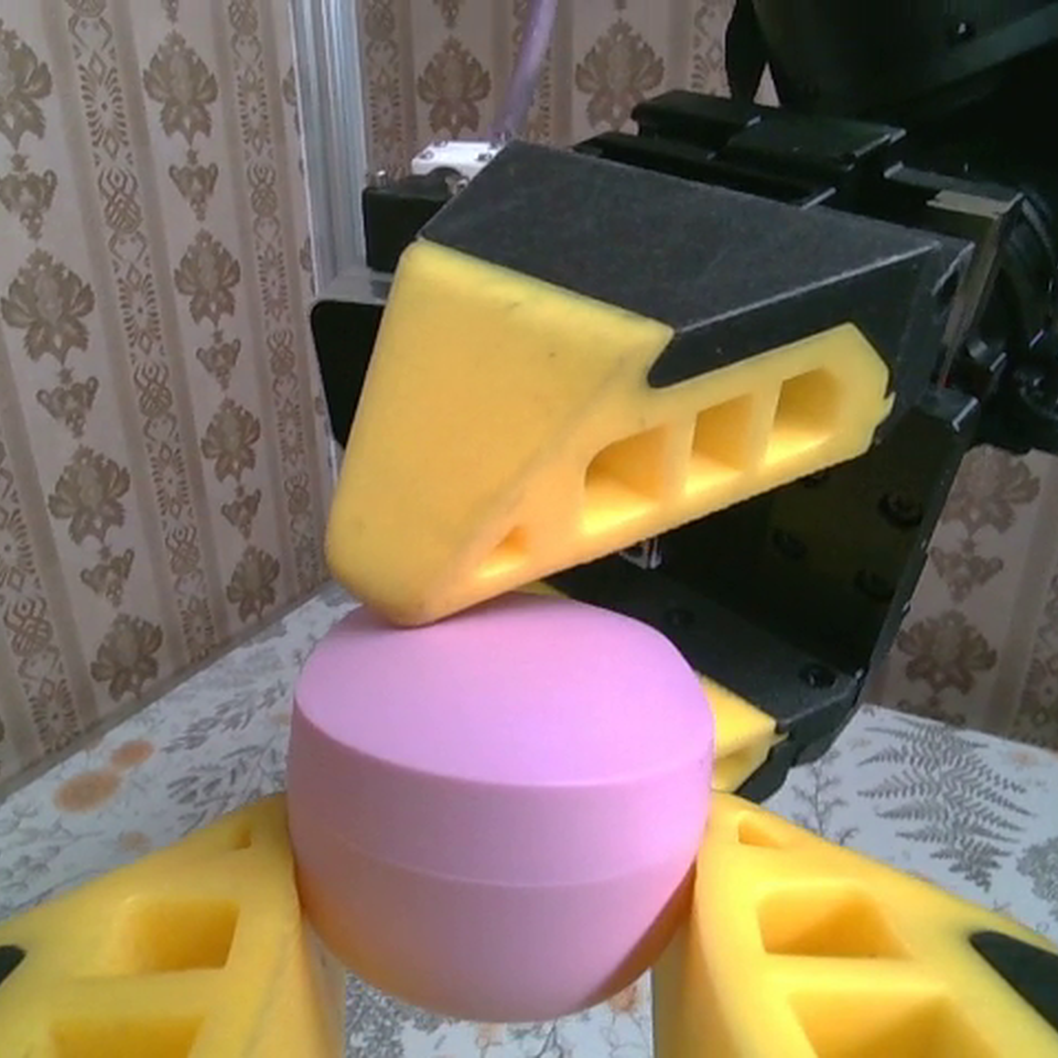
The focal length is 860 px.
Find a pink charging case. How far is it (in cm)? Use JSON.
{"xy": [501, 761], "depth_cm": 6.5}
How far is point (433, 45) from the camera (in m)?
0.685
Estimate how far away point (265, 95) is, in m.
0.698
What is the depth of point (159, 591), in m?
0.697
